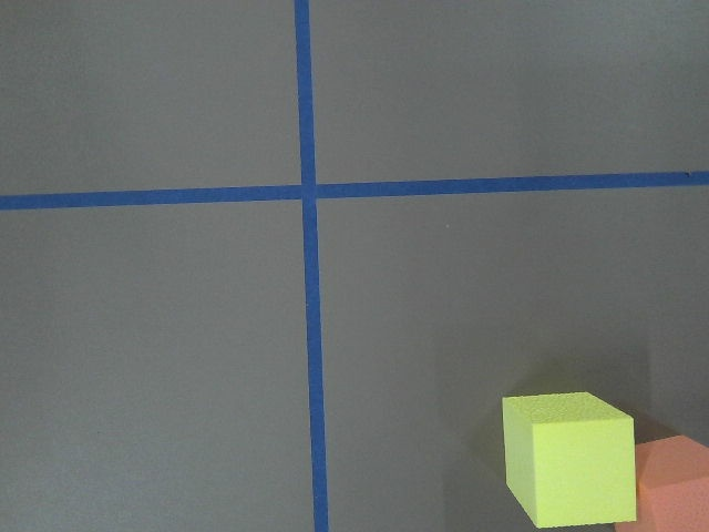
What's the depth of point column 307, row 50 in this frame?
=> approximately 35.8 cm
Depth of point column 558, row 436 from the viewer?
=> approximately 30.1 cm
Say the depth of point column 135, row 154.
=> approximately 35.9 cm
